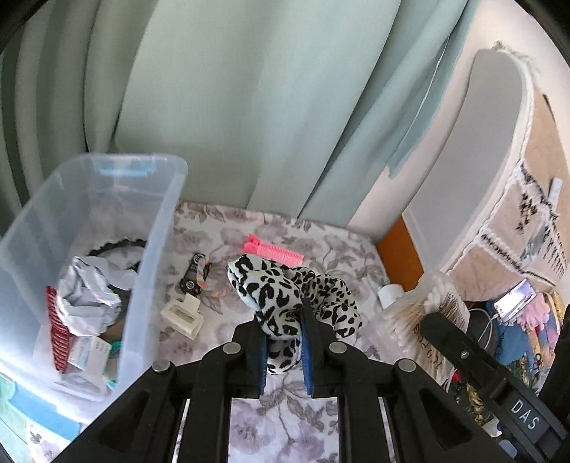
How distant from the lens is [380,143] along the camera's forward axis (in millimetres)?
356

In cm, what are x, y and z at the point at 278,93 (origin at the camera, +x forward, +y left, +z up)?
(29.1, 0.9, 20.4)

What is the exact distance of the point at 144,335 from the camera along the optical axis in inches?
4.49

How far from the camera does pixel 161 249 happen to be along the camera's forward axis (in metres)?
0.170

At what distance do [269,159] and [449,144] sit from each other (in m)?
0.356

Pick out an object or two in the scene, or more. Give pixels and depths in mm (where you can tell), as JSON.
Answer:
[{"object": "pink comb clip", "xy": [274, 249], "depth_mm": 403}, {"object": "crumpled white paper", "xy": [87, 292]}, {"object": "small box", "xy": [91, 349]}, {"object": "floral tablecloth", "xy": [282, 429], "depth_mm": 206}, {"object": "red comb", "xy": [55, 332]}, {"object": "clear plastic container", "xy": [159, 251]}]

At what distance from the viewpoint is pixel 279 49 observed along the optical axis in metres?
0.242

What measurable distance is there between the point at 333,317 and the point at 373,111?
326 millimetres

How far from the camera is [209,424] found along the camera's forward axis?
0.040 meters

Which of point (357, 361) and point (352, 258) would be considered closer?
point (357, 361)

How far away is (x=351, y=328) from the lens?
0.118 metres

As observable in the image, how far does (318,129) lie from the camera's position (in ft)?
1.091

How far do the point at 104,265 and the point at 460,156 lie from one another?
1.855 feet

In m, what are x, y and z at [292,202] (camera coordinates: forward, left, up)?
(0.452, -0.015, 0.059)

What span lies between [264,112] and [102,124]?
11.08 inches

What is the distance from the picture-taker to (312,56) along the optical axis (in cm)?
25.0

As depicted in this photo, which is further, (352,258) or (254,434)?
(352,258)

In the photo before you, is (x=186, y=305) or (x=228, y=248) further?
(x=228, y=248)
